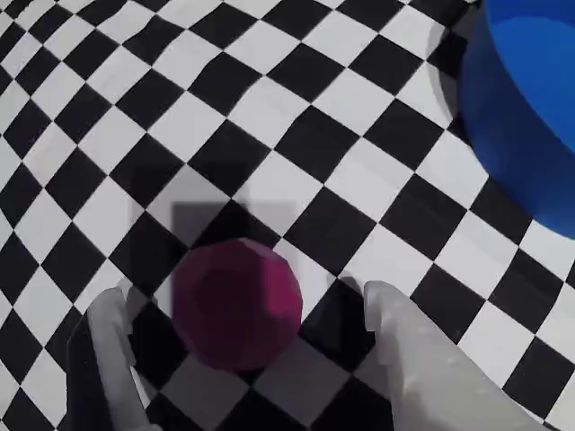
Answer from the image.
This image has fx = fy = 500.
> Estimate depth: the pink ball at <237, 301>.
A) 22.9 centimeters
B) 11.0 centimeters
B
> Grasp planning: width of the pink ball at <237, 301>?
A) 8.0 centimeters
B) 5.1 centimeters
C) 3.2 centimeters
C
